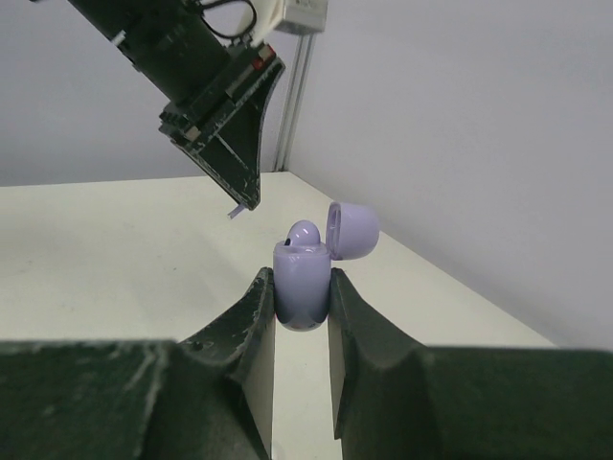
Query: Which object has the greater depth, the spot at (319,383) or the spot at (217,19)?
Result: spot at (217,19)
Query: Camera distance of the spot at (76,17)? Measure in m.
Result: 0.594
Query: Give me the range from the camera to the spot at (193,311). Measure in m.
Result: 0.434
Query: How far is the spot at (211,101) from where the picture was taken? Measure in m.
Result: 0.261
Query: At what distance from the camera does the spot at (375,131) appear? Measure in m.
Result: 0.770
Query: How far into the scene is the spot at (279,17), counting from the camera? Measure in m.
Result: 0.280
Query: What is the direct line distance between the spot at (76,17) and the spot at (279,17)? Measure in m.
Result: 0.506
